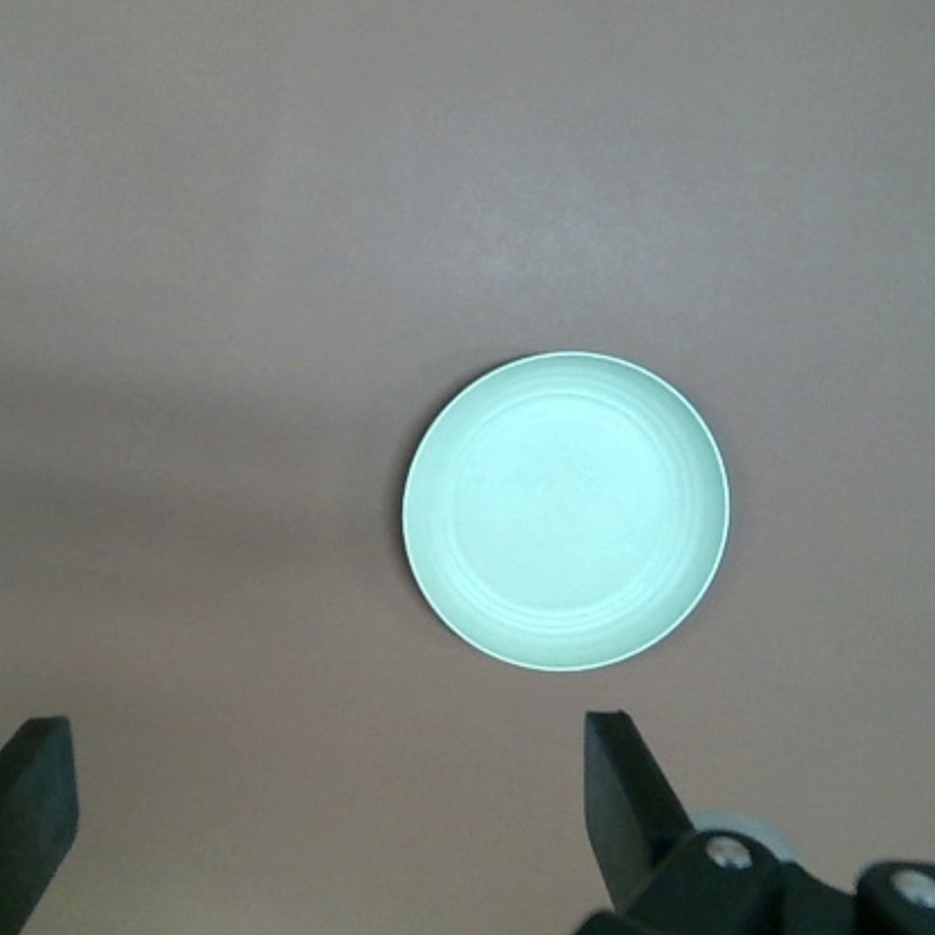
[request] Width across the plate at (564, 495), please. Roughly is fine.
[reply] 22 centimeters
